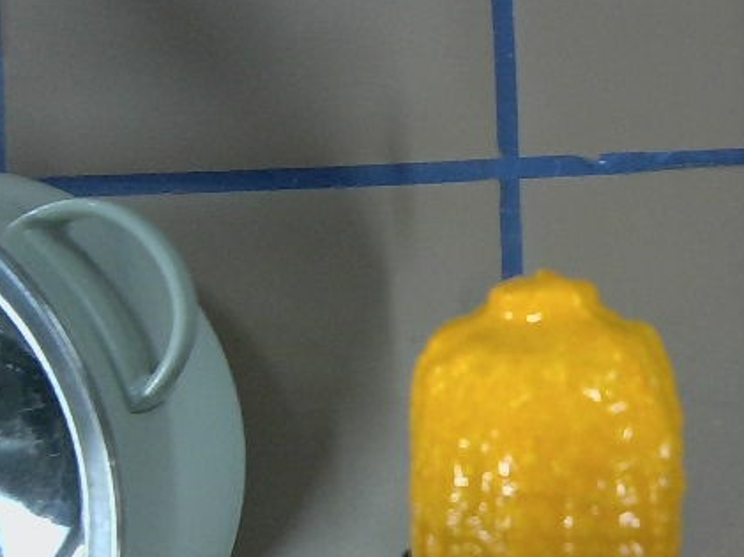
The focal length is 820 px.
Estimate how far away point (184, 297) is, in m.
0.26
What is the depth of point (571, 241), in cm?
37.1
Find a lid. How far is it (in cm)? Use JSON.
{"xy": [0, 418], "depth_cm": 33.2}
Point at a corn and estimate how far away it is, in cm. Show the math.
Position in the image: (546, 416)
Endpoints: (412, 499), (681, 499)
Span in the image = 681 - 412 = 269 px
True span: about 4.4 cm
Distance from the camera = focal length * true span / span in the image = 820 * 4.4 / 269 = 13.4 cm
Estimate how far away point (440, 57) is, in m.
0.37
